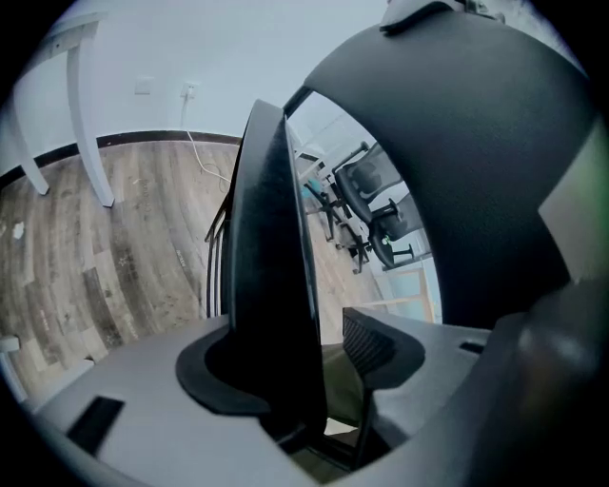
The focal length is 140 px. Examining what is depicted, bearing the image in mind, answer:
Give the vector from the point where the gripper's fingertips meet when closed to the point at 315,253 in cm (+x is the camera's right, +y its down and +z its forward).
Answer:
(10.6, 6.4, 118.7)

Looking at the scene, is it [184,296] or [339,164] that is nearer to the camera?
[184,296]

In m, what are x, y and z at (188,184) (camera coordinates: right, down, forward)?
(-0.642, -0.320, 0.652)

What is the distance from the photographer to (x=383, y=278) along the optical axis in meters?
2.222

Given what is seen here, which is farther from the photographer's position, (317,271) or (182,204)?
(317,271)

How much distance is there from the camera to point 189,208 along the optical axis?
637 mm

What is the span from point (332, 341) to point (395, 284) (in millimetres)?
1657

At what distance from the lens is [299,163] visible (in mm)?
1540

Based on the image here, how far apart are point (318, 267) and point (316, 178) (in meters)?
1.107

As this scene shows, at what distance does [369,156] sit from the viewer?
4.177 ft

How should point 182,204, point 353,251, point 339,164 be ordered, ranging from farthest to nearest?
point 353,251, point 339,164, point 182,204

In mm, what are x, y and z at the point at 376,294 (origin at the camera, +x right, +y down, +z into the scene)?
(1207, 885, 2126)

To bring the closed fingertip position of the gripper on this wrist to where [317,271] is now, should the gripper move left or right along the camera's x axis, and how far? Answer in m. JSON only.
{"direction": "right", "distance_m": 0.120}

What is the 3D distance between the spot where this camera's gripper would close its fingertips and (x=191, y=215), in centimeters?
81.7

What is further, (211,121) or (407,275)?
(407,275)

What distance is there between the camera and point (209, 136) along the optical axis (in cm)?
79.8

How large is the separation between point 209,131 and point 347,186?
115.3 cm

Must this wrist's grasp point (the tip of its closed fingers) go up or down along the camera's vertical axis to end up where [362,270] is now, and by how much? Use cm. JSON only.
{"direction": "down", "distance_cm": 37.5}

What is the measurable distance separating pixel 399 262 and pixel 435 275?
60.6cm

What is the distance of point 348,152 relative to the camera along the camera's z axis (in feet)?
5.684

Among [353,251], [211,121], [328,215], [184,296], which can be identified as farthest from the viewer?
[353,251]

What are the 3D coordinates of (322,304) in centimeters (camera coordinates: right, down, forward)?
(16.6, 55.7, 117.3)

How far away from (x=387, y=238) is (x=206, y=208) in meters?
1.649

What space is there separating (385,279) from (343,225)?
50.35 inches

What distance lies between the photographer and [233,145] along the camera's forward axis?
938 mm

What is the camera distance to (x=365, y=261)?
6.608ft

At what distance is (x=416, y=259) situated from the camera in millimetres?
1850
